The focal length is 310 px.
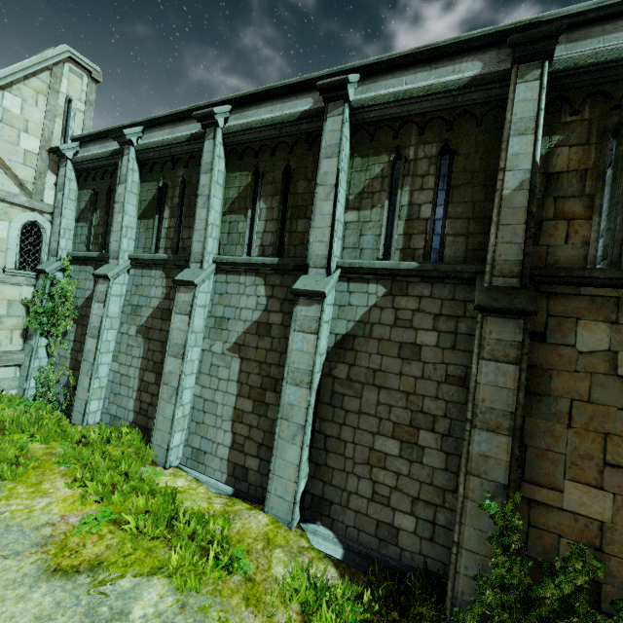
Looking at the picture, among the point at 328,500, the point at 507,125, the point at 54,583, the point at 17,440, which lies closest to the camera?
the point at 54,583

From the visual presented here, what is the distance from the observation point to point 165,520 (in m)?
5.56

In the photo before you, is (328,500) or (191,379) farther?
(191,379)

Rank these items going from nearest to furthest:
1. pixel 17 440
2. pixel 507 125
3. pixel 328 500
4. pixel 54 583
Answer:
pixel 54 583
pixel 507 125
pixel 328 500
pixel 17 440

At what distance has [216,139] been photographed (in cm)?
847

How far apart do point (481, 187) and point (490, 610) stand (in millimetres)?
7128

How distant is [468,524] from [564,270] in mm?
4490

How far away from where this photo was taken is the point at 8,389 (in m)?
11.2

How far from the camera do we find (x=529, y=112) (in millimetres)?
5375

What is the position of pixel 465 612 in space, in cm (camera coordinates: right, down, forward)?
(230, 450, 465)

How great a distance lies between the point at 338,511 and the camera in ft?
21.0

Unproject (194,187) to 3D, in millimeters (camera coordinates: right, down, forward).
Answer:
(-3513, -3717, 9328)

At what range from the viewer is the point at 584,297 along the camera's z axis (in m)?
5.22

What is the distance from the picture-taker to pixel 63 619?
396 cm

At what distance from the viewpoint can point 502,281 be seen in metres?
5.43

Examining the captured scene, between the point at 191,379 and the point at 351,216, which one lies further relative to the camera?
the point at 191,379

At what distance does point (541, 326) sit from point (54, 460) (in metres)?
10.7

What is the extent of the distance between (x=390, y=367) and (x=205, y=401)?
195 inches

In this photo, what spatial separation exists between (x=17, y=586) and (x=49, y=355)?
9600 millimetres

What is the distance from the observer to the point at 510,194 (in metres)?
5.44

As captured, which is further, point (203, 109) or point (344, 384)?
point (203, 109)

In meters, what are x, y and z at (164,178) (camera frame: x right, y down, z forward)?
(-4.66, -4.23, 9.91)

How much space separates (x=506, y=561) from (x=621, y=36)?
855 cm
